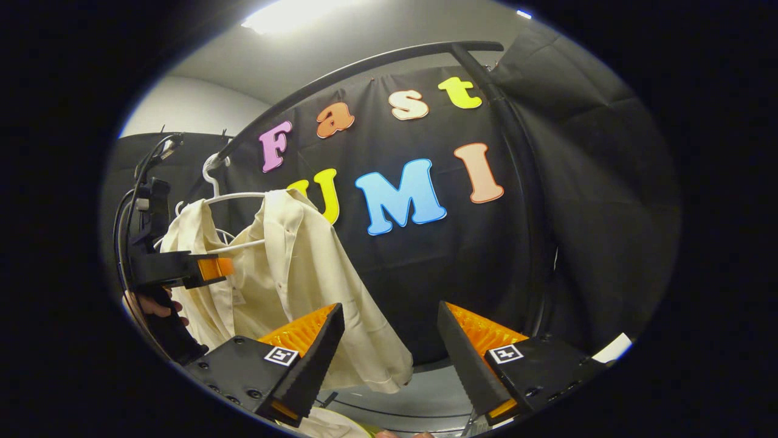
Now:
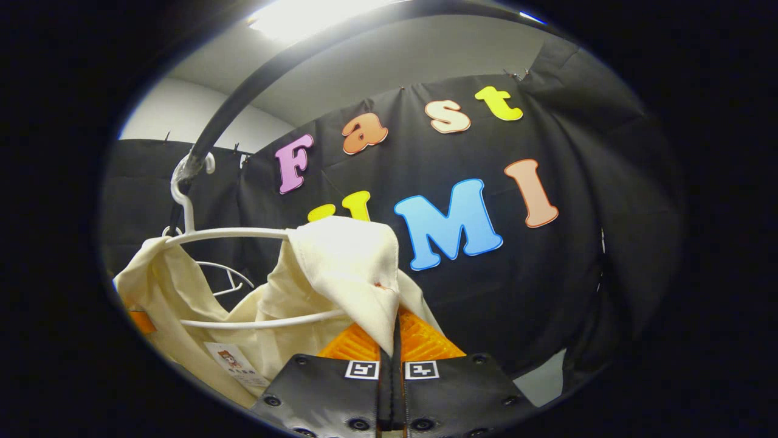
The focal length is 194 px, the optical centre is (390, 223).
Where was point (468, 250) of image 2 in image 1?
[416, 219]
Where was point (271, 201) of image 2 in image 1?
[255, 178]
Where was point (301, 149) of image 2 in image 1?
[282, 134]
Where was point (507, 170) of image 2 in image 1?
[456, 152]
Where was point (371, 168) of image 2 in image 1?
[338, 149]
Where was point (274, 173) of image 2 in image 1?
[258, 154]
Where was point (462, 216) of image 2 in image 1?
[411, 190]
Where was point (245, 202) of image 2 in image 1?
[232, 180]
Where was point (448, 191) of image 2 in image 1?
[400, 169]
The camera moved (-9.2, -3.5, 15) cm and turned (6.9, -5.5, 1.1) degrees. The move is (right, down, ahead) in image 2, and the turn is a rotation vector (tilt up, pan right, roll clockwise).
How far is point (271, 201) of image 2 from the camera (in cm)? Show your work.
In image 1: (255, 178)
Lens distortion: too large to triangulate
Depth ≈ 89.9 cm
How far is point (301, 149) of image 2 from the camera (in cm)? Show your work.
In image 1: (282, 134)
Lens distortion: too large to triangulate
Depth ≈ 86.9 cm
